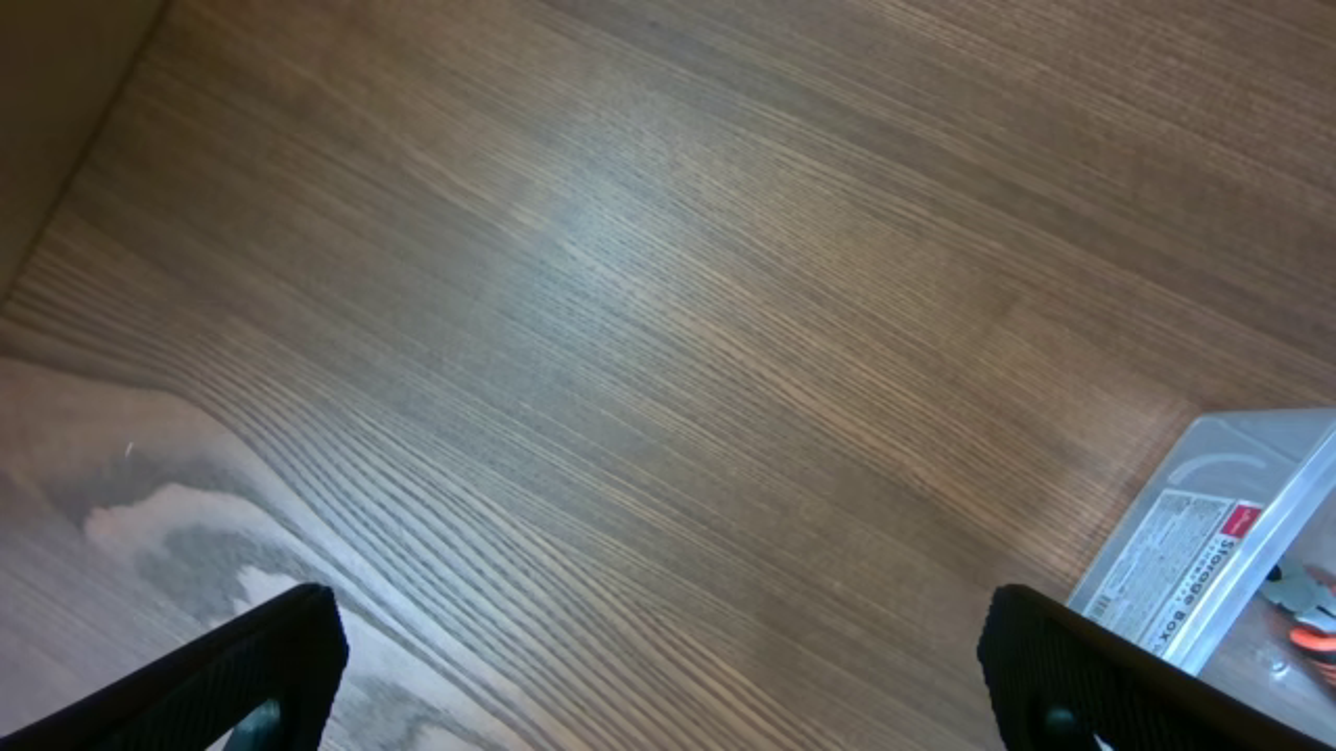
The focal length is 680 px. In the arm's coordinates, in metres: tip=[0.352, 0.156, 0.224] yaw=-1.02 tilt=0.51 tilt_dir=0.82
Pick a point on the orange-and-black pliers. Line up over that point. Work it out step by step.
Orange-and-black pliers: at (1297, 593)
Spot straight below the gripper: (736, 463)
Offset right in the image ≈ 0.246 m
Offset up in the image ≈ -0.050 m
Image right, in the arm's axes = (cos(yaw), sin(yaw)) = (cos(-1.02), sin(-1.02)) = (0.523, -0.852)
Image up, in the arm's axes = (-sin(yaw), cos(yaw)) = (0.852, 0.523)
Move = offset right * image right + offset up * image up = 0.246 * (0.523, -0.852) + (-0.050) * (0.852, 0.523) = (0.086, -0.236) m
Target = tip + move = (0.352, 0.156) + (0.086, -0.236) = (0.438, -0.080) m
Distance to move = sqrt(0.086^2 + (-0.236)^2) = 0.251 m
Lined up before moving (within 0.02 m)? 0.251 >= 0.02, so no
